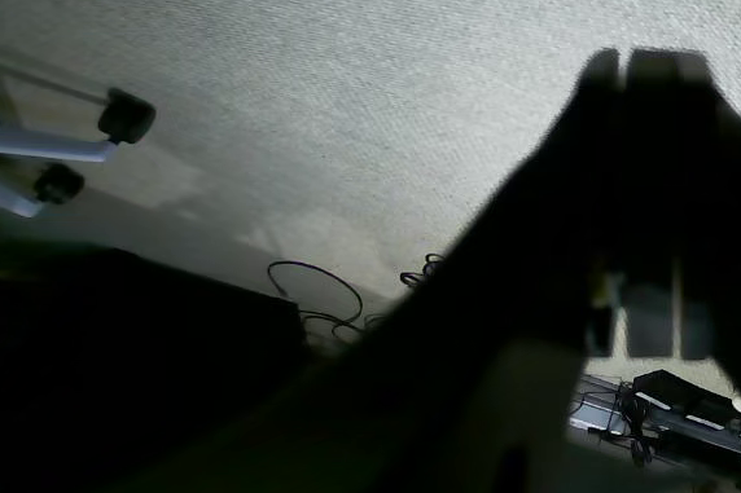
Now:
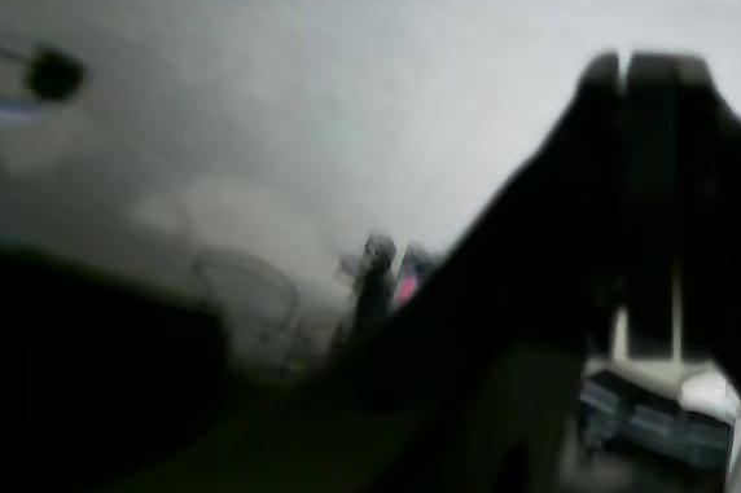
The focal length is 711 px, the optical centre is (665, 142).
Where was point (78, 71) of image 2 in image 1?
[146, 109]
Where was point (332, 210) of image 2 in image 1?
[390, 232]
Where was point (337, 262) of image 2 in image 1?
[398, 275]
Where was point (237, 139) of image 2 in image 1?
[297, 172]
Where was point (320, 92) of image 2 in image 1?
[371, 135]
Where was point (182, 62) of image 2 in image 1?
[239, 106]
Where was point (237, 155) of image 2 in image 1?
[298, 185]
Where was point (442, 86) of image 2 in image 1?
[488, 134]
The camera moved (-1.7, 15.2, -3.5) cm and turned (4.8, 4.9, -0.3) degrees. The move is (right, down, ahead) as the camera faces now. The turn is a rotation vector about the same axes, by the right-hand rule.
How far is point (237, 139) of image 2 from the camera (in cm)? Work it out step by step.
Same point in image 1: (297, 172)
Lens distortion: small
With the camera's turn undone = (297, 172) rotated by (-4.8, -4.9, 0.3) degrees = (213, 233)
Disparity in y = 233 - 139 = 94 px
Pixels from centre = 233 - 142 = 91 px
Depth = (focal length * move down - pixels from centre * move ahead) / disparity = (711 * 15.2 - 91 * (-3.5)) / 94 = (10807.2 - (-318.5)) / 94 = 11125.7 / 94 = 118.4 cm
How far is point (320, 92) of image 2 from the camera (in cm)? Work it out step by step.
Same point in image 1: (371, 135)
Lens distortion: small
With the camera's turn undone = (371, 135) rotated by (-4.8, -4.9, 0.3) degrees = (296, 194)
Disparity in y = 194 - 92 = 102 px
Pixels from centre = 194 - 142 = 52 px
Depth = (focal length * move down - pixels from centre * move ahead) / disparity = (711 * 15.2 - 52 * (-3.5)) / 102 = (10807.2 - (-182)) / 102 = 10989.2 / 102 = 107.7 cm
